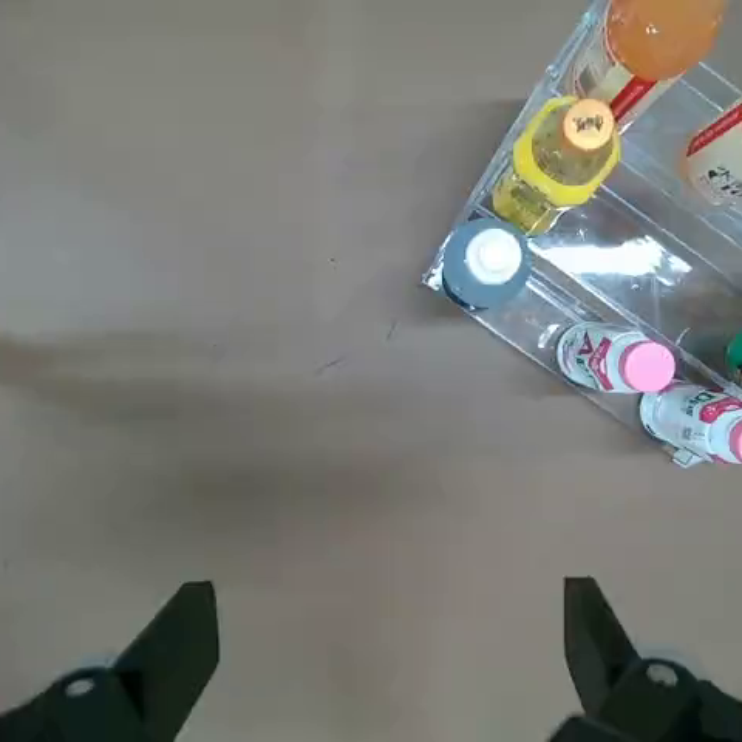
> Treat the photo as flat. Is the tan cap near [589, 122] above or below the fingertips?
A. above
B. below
A. above
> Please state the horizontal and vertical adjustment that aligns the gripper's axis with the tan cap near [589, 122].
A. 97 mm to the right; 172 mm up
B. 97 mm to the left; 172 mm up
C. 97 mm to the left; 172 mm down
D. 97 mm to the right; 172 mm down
A. 97 mm to the right; 172 mm up
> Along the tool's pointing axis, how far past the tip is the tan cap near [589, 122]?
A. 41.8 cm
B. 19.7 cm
B. 19.7 cm
